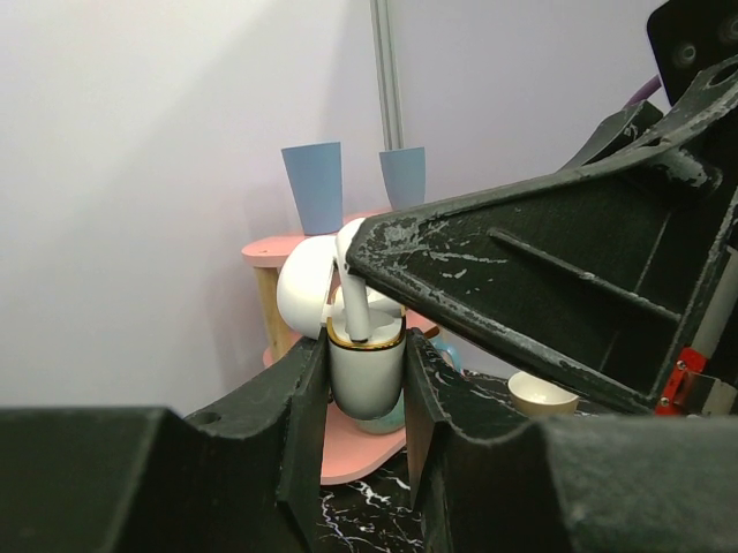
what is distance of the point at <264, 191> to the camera 29.9 in
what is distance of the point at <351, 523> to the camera 23.5 in
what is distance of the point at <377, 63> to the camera 37.1 in
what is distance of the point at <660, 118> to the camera 6.0 in
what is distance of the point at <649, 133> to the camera 4.8 in
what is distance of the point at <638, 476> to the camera 1.2 in
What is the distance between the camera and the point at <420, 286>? 4.2 in
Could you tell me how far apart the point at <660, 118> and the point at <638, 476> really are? 6.4 in
